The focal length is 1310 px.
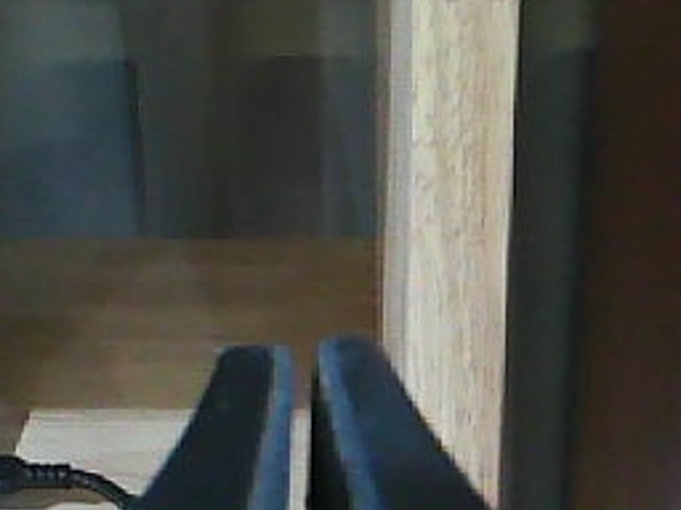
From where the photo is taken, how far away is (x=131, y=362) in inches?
19.31

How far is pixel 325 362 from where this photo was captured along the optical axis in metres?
0.111

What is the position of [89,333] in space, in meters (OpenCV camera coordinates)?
(-0.096, 0.030, 0.510)

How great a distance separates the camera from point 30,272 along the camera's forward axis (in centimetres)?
55.5

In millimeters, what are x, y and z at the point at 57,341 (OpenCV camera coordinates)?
(-108, 33, 506)

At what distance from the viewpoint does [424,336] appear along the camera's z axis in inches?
10.91

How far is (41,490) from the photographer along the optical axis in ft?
1.385

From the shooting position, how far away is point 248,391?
104mm

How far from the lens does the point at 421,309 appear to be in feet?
0.908

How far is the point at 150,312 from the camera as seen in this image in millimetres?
525

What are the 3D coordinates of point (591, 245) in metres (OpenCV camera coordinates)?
(0.127, -0.005, 0.672)

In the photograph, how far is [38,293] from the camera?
538mm
